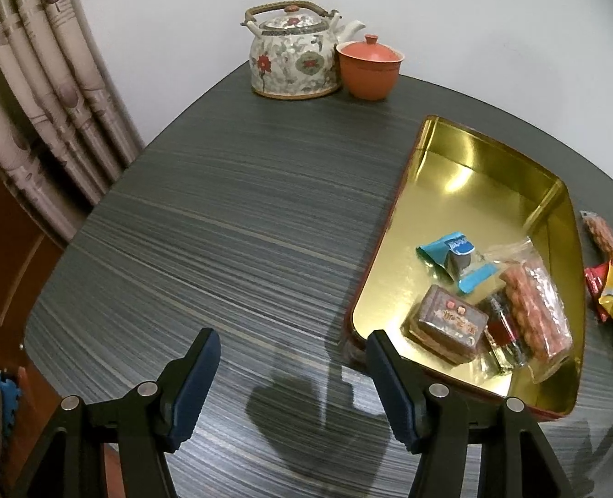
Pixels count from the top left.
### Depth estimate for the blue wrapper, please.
7.1 inches

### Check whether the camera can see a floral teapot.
yes

